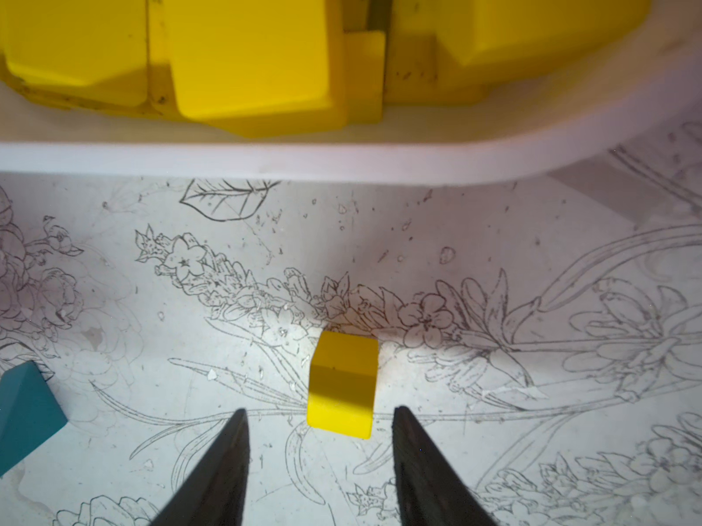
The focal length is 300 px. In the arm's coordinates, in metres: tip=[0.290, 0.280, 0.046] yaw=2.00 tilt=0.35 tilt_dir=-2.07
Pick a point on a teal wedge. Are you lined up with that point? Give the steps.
Teal wedge: pixel (8, 423)
Where the gripper would land: (329, 399)
Offset right in the picture ≈ -0.170 m
Offset up in the picture ≈ -0.043 m
Picture right, in the arm's axes = (cos(yaw), sin(yaw)) = (cos(2.00), sin(2.00)) = (-0.416, 0.909)
Picture up, in the arm's axes = (-sin(yaw), cos(yaw)) = (-0.909, -0.416)
Move = offset right × picture right + offset up × picture up = -0.170 × (-0.416, 0.909) + (-0.043) × (-0.909, -0.416) = (0.110, -0.137) m
Goal = tip + move = (0.290, 0.280) + (0.110, -0.137) = (0.400, 0.143) m
Length of the move = √(0.110² + (-0.137)²) = 0.176 m
Lined up (within 0.02 m)? 0.176 ≥ 0.02, so no
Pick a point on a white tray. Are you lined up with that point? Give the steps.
White tray: pixel (317, 159)
Where the gripper would land: (329, 399)
Offset right in the picture ≈ 0.006 m (as if seen from straight overhead; perspective puts the point's pixel left of the landing spot)
Offset up in the picture ≈ 0.072 m
Picture right, in the arm's axes = (cos(yaw), sin(yaw)) = (cos(2.00), sin(2.00)) = (-0.416, 0.909)
Picture up, in the arm's axes = (-sin(yaw), cos(yaw)) = (-0.909, -0.416)
Move = offset right × picture right + offset up × picture up = 0.006 × (-0.416, 0.909) + 0.072 × (-0.909, -0.416) = (-0.068, -0.024) m
Goal = tip + move = (0.290, 0.280) + (-0.068, -0.024) = (0.222, 0.256) m
Length of the move = √((-0.068)² + (-0.024)²) = 0.072 m
Lined up (within 0.02 m)? 0.072 ≥ 0.02, so no
